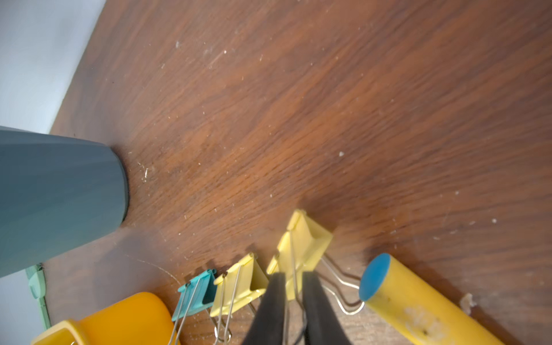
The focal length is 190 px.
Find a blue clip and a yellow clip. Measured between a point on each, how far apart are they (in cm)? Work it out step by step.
Blue clip: pixel (205, 290), depth: about 15.6 cm
Yellow clip: pixel (311, 237), depth: about 10.9 cm
Gap in the image plane: about 9.6 cm
Depth gap = 15.6 - 10.9 = 4.7 cm
Total distance = sqrt(gap in the image plane^2 + depth gap^2) = sqrt(9.6^2 + 4.7^2) = 10.7 cm
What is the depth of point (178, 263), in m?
0.193
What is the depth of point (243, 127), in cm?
14.5
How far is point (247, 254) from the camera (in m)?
0.146
